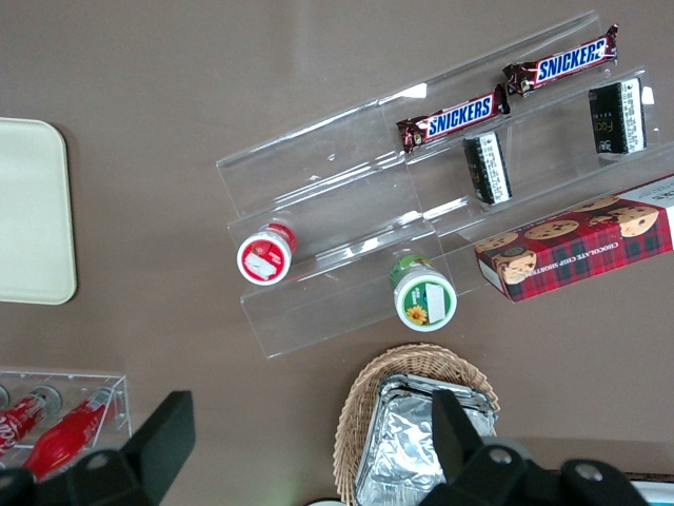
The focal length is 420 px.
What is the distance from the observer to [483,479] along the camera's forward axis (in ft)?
0.30

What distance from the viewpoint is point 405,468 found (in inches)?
22.21

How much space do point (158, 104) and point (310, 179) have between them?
220 mm

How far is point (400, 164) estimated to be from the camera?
56.2cm

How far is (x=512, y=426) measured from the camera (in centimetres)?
65.5

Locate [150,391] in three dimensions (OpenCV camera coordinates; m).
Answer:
(-0.297, 0.218, 0.645)

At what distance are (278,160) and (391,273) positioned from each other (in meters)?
0.23

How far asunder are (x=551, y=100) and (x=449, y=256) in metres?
0.24

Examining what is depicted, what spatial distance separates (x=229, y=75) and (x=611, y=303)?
620mm

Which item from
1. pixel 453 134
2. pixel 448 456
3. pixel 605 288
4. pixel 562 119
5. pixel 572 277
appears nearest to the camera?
pixel 448 456

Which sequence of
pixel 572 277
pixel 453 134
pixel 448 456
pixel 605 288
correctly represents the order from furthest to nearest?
pixel 605 288 > pixel 453 134 > pixel 572 277 > pixel 448 456

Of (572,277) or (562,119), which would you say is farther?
(562,119)

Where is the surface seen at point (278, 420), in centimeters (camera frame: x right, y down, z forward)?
(-10.1, 26.5, 65.3)

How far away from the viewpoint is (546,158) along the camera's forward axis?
1.851 ft

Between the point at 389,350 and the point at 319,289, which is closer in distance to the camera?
the point at 319,289

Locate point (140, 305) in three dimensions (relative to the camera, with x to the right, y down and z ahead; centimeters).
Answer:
(-29.6, 8.1, 61.3)

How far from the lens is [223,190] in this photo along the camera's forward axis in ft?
1.88

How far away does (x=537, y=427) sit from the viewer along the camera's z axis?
656 mm

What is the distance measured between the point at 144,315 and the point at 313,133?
36.1cm

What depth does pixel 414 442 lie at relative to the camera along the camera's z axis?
0.56 meters

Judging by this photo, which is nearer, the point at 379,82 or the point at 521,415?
the point at 379,82

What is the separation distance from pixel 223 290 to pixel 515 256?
1.322ft

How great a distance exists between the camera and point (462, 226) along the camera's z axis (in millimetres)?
538
